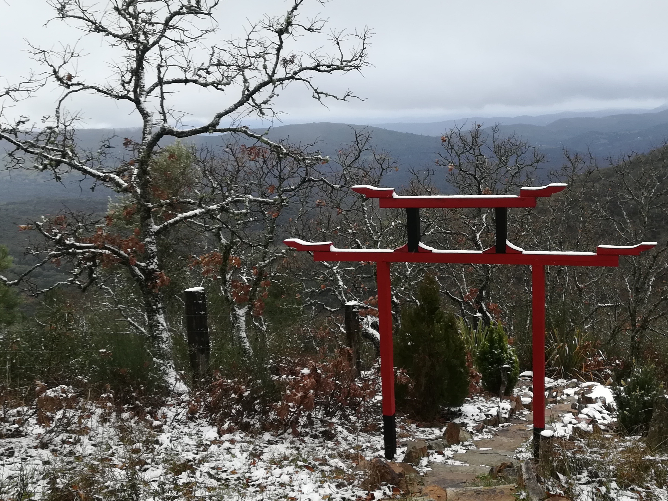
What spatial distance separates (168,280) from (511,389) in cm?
508

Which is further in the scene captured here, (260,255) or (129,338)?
(260,255)

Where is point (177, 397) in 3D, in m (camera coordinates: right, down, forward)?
(-1.76, 1.69, 7.23)

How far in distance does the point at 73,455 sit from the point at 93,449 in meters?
0.23

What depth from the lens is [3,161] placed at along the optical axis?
8.24 metres

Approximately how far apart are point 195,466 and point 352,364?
2.85m

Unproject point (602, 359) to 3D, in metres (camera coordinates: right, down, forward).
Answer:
(4.65, 1.88, 10.03)

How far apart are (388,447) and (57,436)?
10.1 feet

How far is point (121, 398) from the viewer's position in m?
6.98

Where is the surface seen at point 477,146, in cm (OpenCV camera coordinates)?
(354, -256, 1465)

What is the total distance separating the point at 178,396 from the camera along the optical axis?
23.8ft

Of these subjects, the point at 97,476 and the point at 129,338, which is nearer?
the point at 97,476

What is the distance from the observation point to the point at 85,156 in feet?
27.0

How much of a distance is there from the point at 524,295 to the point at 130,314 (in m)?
10.9

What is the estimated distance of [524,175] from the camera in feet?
57.3

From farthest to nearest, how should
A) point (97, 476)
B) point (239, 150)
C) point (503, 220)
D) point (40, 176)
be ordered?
point (239, 150)
point (40, 176)
point (503, 220)
point (97, 476)

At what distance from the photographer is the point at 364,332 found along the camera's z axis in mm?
9420

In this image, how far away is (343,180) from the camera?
11.8 metres

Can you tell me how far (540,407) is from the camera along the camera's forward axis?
5.74 metres

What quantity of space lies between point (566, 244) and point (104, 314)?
1357 centimetres

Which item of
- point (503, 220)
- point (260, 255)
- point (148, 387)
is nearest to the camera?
point (503, 220)

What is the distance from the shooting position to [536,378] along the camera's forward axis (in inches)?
228
